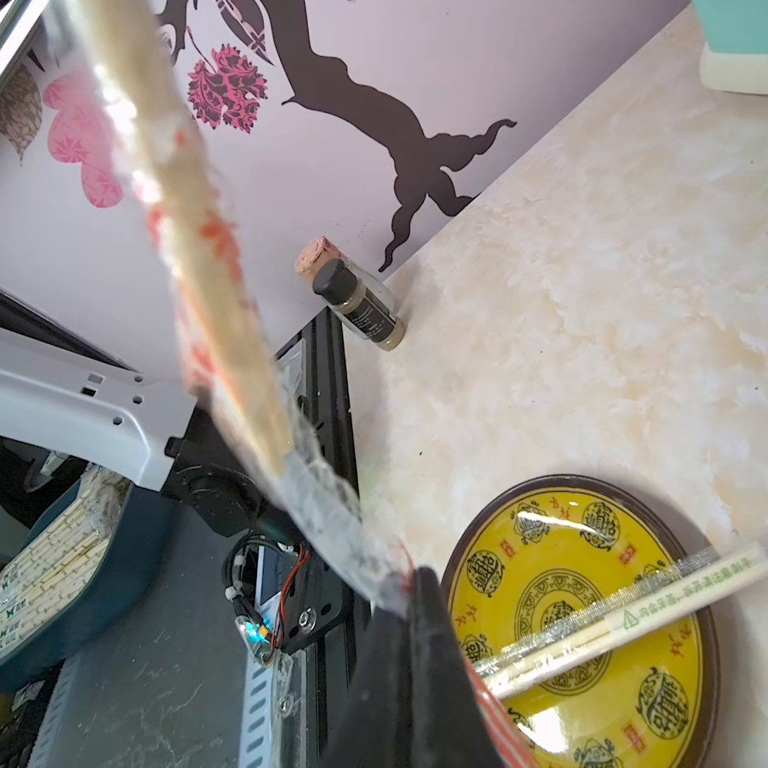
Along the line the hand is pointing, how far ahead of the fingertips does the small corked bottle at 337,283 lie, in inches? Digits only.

14.7

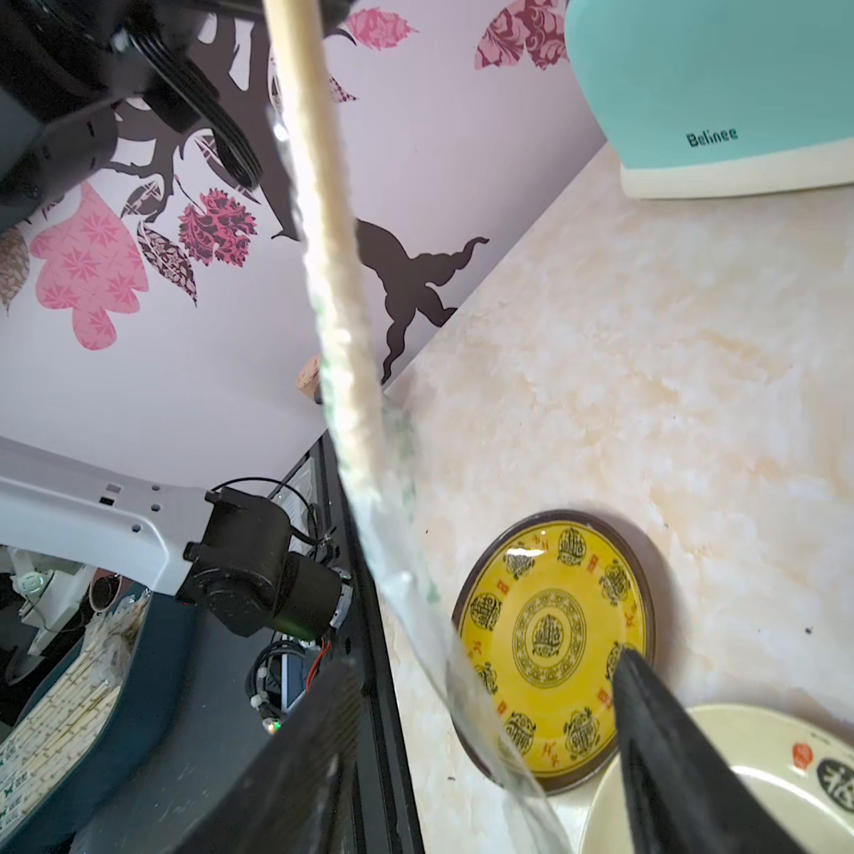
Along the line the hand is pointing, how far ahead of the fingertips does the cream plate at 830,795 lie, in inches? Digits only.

1.7

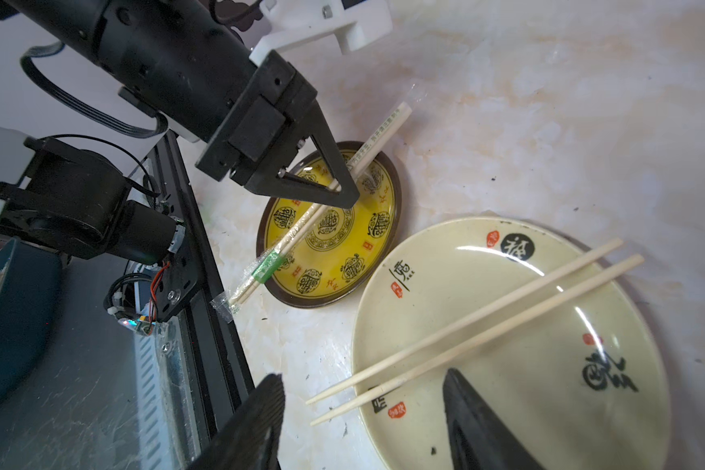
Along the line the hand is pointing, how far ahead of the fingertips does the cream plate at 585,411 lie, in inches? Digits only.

0.7

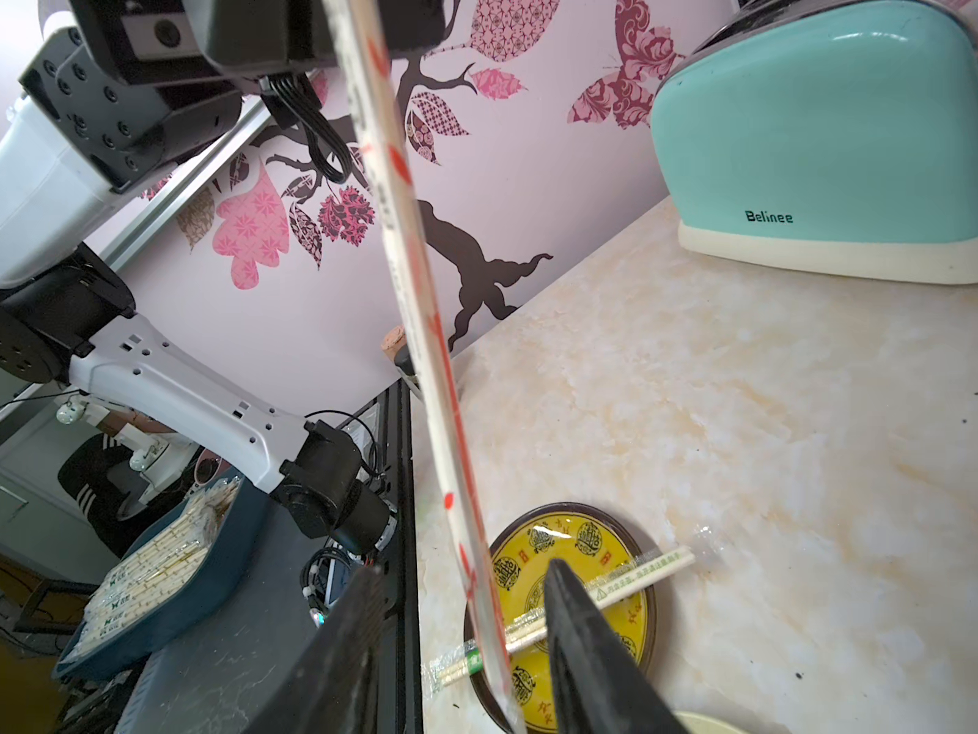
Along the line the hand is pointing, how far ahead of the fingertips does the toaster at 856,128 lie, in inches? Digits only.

9.6

